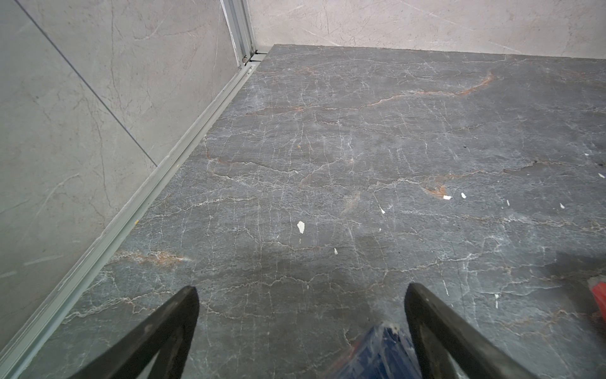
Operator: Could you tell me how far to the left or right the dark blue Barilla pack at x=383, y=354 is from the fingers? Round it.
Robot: right: 4 centimeters
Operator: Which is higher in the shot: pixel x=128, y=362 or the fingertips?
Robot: the fingertips
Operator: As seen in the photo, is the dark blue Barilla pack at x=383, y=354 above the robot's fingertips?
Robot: no
